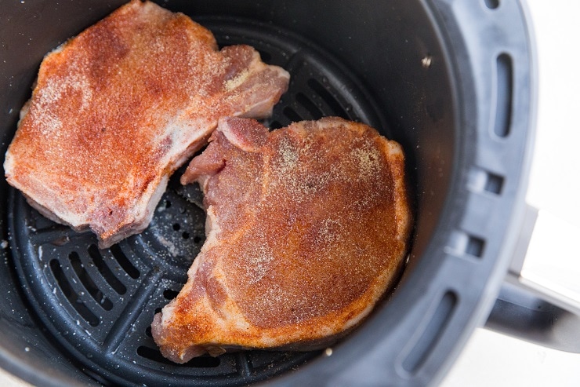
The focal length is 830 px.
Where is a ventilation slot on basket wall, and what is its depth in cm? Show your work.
Location: (503, 95)
Endpoints: (502, 136), (505, 53)
Size in pixels = sqrt((505 - 502)**2 + (136 - 53)**2) = 83 px
Real size ~ 4.0 cm
Distance from the camera = focal length * real size / size in pixels = 830 * 4.0 / 83 = 40.0 cm
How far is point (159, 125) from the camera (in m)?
0.495
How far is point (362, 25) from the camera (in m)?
0.494
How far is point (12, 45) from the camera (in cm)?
48.8
